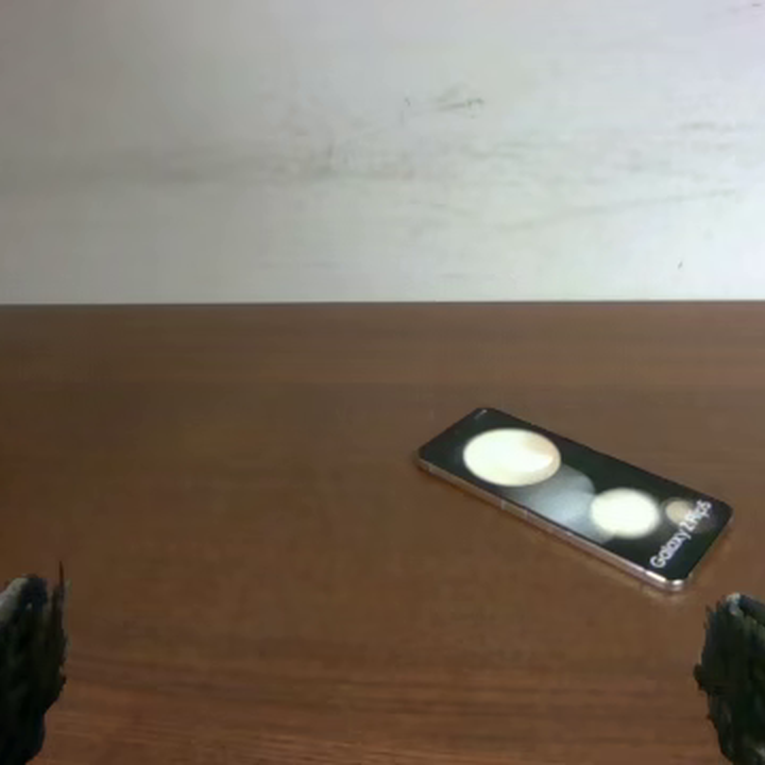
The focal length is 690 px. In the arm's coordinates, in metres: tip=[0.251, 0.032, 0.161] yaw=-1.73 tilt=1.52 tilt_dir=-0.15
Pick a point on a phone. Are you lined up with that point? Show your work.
Phone: pixel (619, 511)
Going straight down, the gripper lands: below the image
Offset right in the image ≈ 0.105 m
Offset up in the image ≈ 0.219 m
Image right, in the arm's axes = (cos(yaw), sin(yaw)) = (cos(-1.73), sin(-1.73)) = (-0.159, -0.987)
Image up, in the arm's axes = (-sin(yaw), cos(yaw)) = (0.987, -0.159)
Move = offset right × image right + offset up × image up = 0.105 × (-0.159, -0.987) + 0.219 × (0.987, -0.159) = (0.199, -0.138) m
Target = tip + move = (0.251, 0.032) + (0.199, -0.138) = (0.450, -0.106) m
Distance to move = √(0.199² + (-0.138)²) = 0.242 m
Lined up (within 0.02 m)? 0.242 ≥ 0.02, so no
